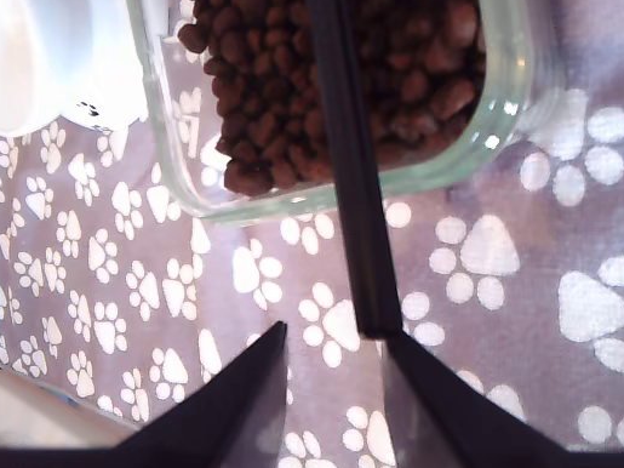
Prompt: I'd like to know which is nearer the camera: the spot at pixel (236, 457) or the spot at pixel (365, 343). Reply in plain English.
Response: Weighing the spot at pixel (236, 457) against the spot at pixel (365, 343) for camera distance, the nearer is the spot at pixel (236, 457).

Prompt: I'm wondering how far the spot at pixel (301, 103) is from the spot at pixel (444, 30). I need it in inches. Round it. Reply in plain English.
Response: The spot at pixel (444, 30) and the spot at pixel (301, 103) sit about 2 inches from each other.

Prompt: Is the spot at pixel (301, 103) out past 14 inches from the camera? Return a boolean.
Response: false

